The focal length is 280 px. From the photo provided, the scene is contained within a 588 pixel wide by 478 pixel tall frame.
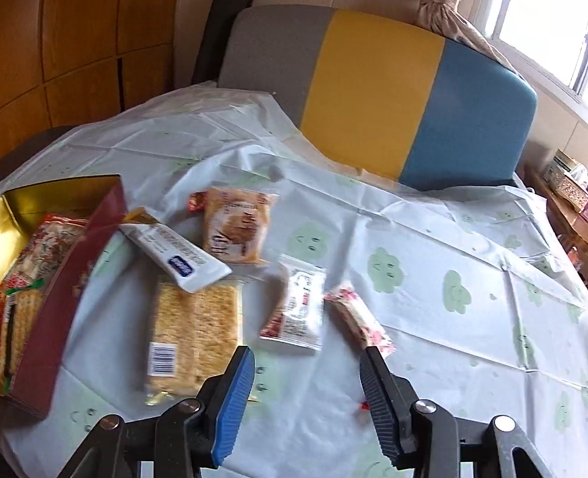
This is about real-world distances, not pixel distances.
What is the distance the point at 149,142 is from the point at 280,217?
332 mm

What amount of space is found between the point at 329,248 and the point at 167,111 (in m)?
0.592

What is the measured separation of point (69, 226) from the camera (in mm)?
255

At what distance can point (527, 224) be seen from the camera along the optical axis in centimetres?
54.3

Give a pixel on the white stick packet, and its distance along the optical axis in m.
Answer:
(180, 256), 0.239 m

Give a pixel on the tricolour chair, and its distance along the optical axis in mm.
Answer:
[376,88], 768 mm

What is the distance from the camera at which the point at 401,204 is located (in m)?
0.403

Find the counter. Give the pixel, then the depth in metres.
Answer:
(449,243), 0.358 metres

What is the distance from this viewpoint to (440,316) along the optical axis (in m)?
0.264

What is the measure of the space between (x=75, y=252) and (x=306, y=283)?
222 millimetres

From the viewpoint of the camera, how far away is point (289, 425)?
16.9 cm

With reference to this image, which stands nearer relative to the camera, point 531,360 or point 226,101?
point 531,360

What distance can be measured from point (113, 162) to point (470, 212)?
0.863 metres

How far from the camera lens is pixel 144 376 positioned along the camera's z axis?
0.573ft

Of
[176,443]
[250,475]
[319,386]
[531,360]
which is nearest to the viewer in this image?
[176,443]

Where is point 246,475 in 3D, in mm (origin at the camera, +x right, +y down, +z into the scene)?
(-35, 156, 135)

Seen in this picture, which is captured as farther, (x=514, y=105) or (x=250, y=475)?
(x=514, y=105)

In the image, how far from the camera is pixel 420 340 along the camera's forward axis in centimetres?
24.0

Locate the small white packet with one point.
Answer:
[299, 308]

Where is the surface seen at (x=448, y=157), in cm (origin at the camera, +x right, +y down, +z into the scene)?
(49.0, -28.0, 77.4)

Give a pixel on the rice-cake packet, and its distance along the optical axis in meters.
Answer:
(195, 328), 0.195 meters

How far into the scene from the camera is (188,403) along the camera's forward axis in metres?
0.069
